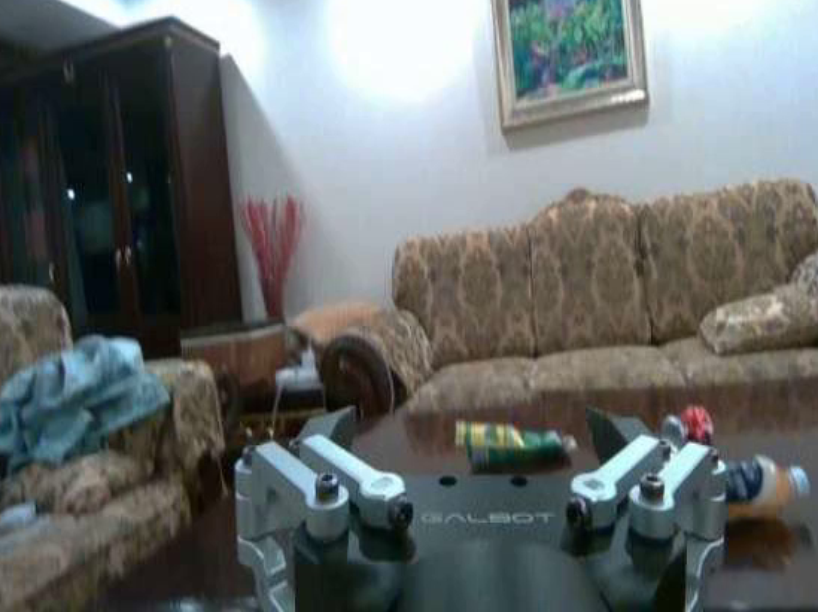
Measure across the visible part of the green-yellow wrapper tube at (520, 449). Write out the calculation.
True span ≈ 23.5 cm
Edges: (456, 444), (566, 453)
Apparent span = √((566 − 456)² + (453 − 444)²) = 110 px
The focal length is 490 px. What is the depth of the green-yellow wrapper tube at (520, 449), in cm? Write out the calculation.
Distance = focal length × true span / apparent span = 490 × 23.5 / 110 = 104.7 cm
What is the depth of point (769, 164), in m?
2.446
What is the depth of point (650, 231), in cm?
230.8
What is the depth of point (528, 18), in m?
2.692
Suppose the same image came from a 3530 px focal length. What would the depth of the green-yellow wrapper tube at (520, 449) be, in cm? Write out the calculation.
Distance = focal length × true span / apparent span = 3530 × 23.5 / 110 = 754.1 cm
